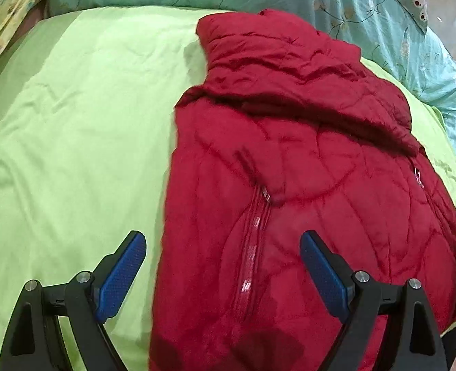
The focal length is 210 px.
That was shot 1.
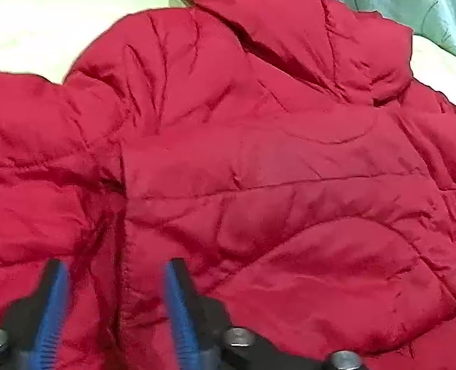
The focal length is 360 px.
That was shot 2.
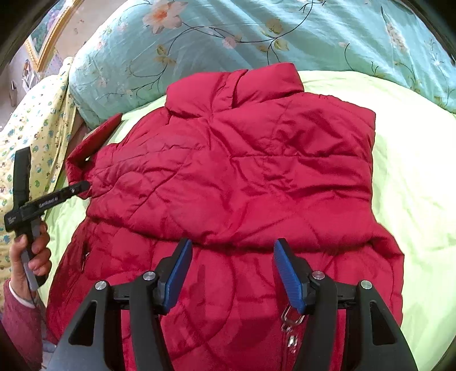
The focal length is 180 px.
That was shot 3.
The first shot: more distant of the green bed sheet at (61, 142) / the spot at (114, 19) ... The spot at (114, 19)
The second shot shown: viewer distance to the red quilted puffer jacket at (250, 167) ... 17.4 cm
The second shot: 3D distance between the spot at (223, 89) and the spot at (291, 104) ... 6.9 cm
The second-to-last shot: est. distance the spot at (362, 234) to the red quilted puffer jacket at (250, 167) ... 7.6 cm
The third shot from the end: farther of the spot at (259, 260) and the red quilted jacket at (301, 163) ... The red quilted jacket at (301, 163)
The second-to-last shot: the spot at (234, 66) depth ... 24.1 cm
